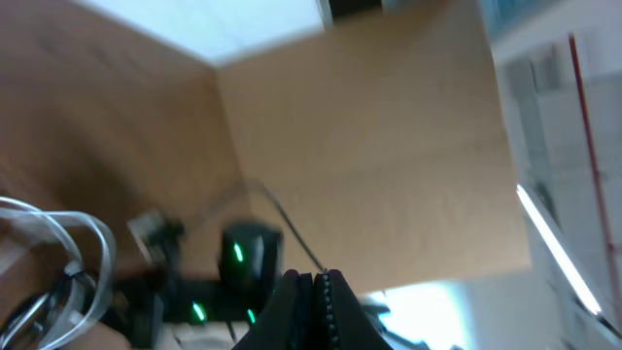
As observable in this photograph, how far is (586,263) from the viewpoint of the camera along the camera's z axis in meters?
2.79

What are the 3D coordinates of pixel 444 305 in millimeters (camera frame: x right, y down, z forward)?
(1326, 1315, 3166)

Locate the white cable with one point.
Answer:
(106, 252)

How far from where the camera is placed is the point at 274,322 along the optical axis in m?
0.06

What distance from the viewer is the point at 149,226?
33.4cm

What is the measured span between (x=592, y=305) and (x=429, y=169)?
106.56 inches

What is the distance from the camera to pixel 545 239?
2640mm

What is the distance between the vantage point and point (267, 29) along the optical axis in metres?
0.84

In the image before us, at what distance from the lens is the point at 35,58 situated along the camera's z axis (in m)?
0.40

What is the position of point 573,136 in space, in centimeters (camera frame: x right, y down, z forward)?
(221.4, -33.0, 265.3)

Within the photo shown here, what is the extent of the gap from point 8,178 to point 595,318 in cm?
375.8

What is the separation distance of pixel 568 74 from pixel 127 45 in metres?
3.23

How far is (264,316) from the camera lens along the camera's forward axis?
6.6cm

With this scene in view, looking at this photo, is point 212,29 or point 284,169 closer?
point 212,29

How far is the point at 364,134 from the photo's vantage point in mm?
921

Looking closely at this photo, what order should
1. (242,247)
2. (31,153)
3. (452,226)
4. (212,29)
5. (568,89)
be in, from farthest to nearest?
(568,89) → (452,226) → (212,29) → (31,153) → (242,247)

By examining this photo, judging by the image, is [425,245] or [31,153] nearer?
[31,153]

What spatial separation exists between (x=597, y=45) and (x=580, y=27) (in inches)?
16.27
